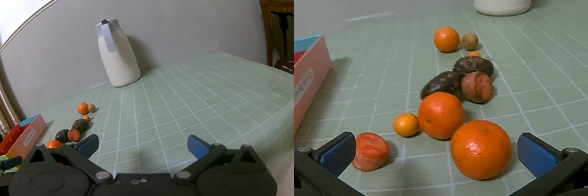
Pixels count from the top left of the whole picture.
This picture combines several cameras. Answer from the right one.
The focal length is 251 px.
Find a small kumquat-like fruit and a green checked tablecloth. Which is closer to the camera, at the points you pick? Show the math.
Small kumquat-like fruit: pixel (406, 125), depth ≈ 21.8 cm
Green checked tablecloth: pixel (587, 57), depth ≈ 30.4 cm
Compare the depths: 21.8 < 30.4
Closer to the camera: small kumquat-like fruit
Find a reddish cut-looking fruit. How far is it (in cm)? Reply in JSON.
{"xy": [370, 151], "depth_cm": 18.8}
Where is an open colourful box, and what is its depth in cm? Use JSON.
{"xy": [304, 84], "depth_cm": 28.5}
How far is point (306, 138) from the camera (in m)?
0.239
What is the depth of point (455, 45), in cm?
37.3
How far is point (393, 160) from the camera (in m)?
0.201
